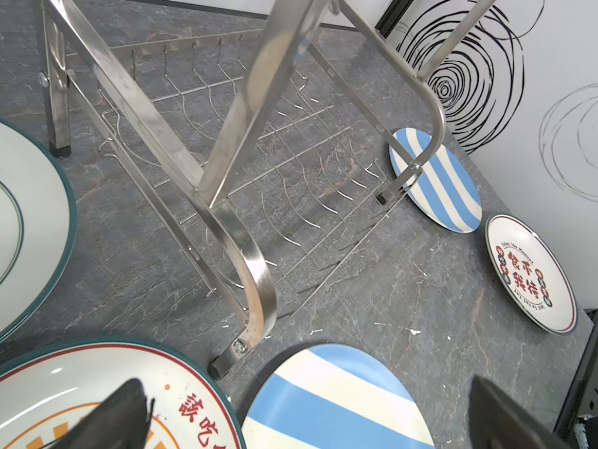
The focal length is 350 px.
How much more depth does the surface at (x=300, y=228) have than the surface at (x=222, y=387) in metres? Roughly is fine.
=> 0.11 m.
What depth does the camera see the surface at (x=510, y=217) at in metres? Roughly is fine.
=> 0.61 m.
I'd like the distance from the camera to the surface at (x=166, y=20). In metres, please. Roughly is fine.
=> 0.46 m.
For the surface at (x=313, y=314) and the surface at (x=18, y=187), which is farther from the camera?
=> The surface at (x=313, y=314).
